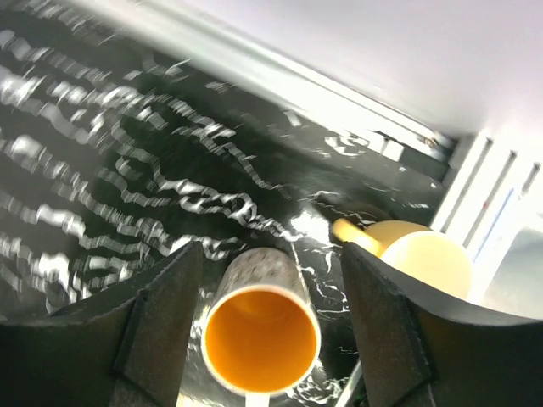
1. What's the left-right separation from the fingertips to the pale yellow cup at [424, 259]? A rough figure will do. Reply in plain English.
I'd say 12 centimeters right.
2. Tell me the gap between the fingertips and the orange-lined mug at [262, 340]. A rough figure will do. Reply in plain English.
19 centimeters from the fingertips.
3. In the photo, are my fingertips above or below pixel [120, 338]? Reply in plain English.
In the photo, the fingertips are above pixel [120, 338].
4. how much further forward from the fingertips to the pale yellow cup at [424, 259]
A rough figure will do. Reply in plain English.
Estimated 6 centimeters.
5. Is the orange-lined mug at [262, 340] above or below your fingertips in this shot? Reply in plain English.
In the shot, the orange-lined mug at [262, 340] is below the fingertips.
